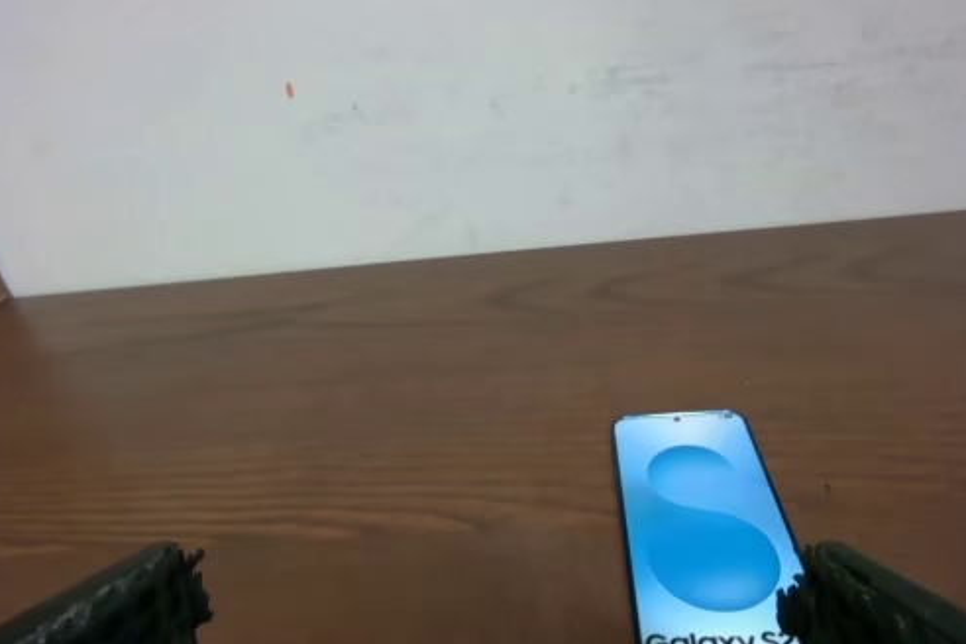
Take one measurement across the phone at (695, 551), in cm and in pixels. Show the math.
True span ≈ 7.3 cm
Endpoints: (629, 559), (791, 540)
Span in pixels = √((791 − 629)² + (559 − 540)²) = 163 px
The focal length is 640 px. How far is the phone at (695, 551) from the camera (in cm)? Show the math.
Depth = focal length × true span ÷ span in pixels = 640 × 7.3 ÷ 163 = 28.7 cm
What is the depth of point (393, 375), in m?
0.451
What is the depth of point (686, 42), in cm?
51.8
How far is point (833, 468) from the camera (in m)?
0.328
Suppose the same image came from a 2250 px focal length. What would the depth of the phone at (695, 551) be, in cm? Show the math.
Depth = focal length × true span ÷ span in pixels = 2250 × 7.3 ÷ 163 = 100.8 cm
